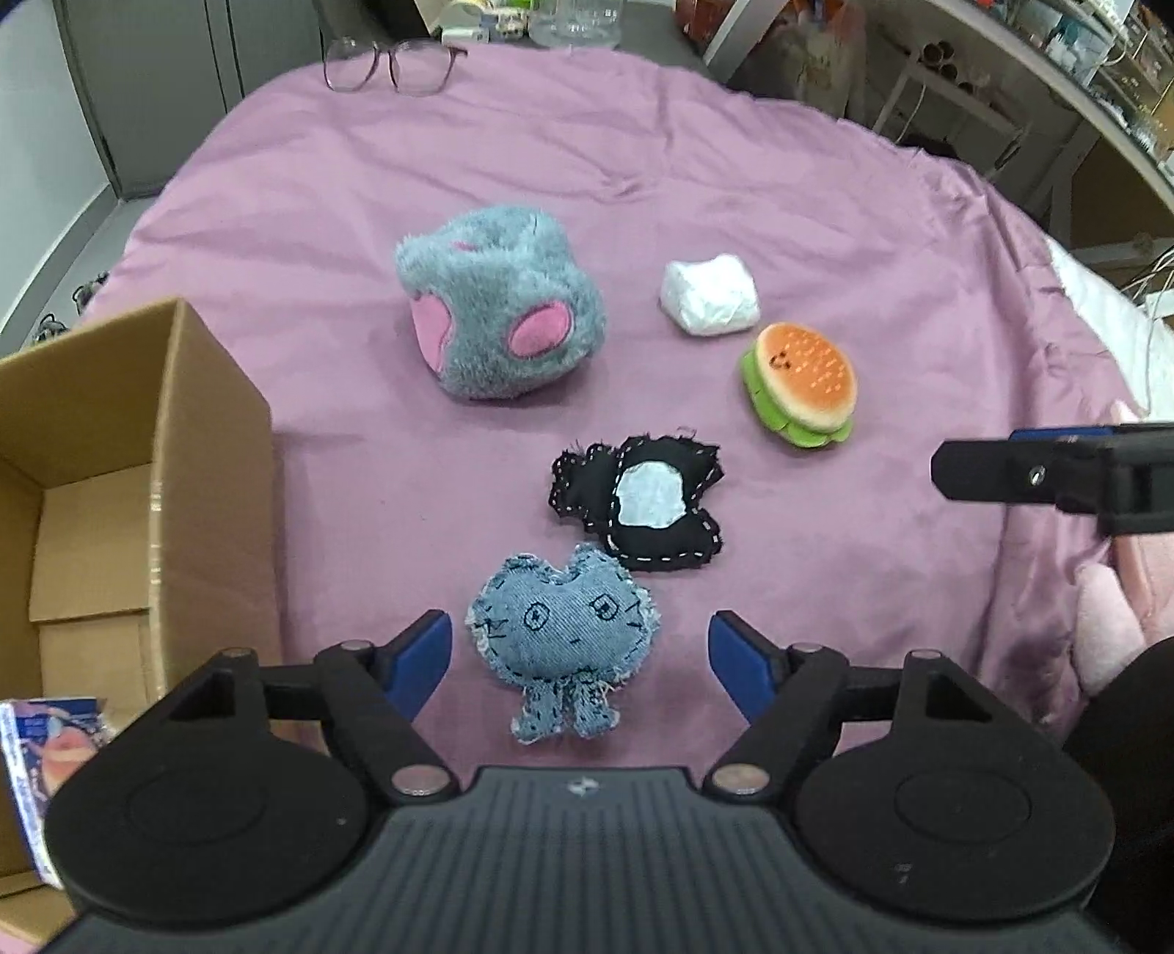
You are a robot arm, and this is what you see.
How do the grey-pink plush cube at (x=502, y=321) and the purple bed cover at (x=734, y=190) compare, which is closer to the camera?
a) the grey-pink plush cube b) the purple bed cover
a)

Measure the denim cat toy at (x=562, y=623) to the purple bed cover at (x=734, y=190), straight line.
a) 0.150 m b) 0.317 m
b)

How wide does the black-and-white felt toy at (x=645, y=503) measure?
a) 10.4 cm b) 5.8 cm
b)

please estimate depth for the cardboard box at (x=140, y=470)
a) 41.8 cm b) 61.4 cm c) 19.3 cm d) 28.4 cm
c)

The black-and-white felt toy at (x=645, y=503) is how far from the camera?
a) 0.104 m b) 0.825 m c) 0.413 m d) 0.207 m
d)

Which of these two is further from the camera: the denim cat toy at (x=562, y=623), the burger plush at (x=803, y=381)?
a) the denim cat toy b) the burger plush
b)

